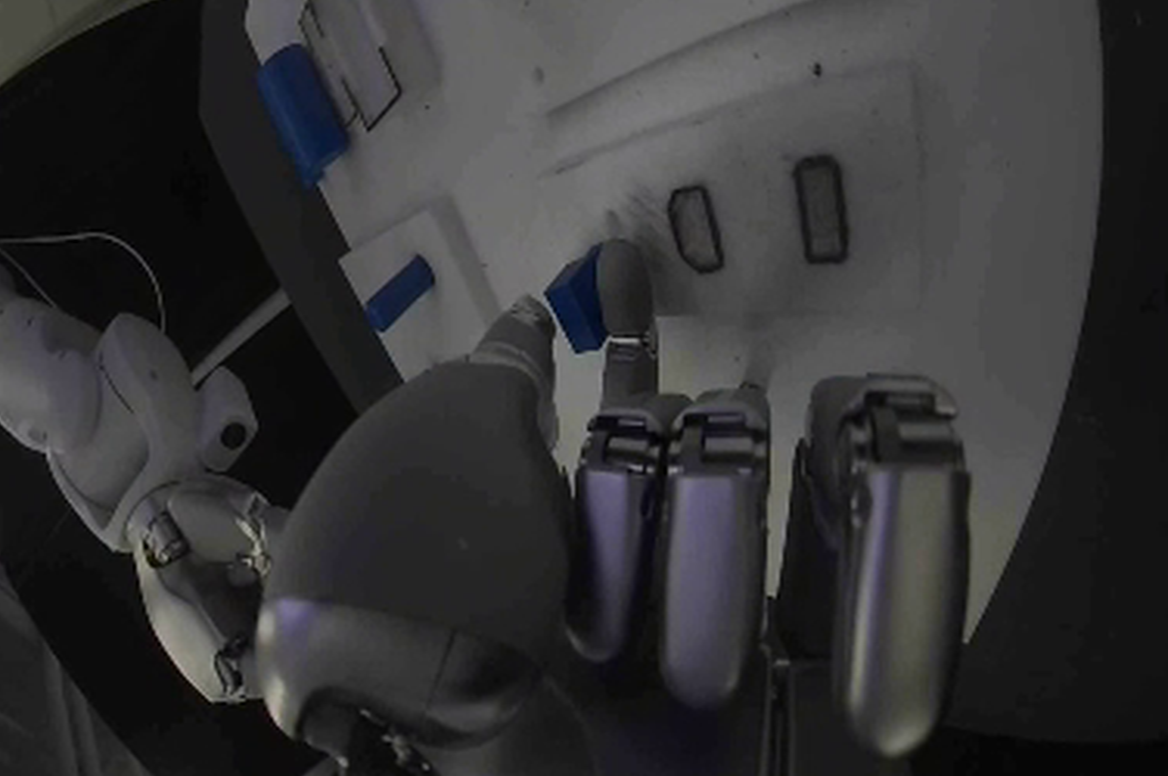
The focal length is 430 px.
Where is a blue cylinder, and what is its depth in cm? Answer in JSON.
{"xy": [417, 274], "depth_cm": 21.1}
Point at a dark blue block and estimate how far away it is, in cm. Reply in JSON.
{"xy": [293, 88], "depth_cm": 18.8}
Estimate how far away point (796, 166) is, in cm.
9.2
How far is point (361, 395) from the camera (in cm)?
54.4
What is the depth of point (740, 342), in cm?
14.2
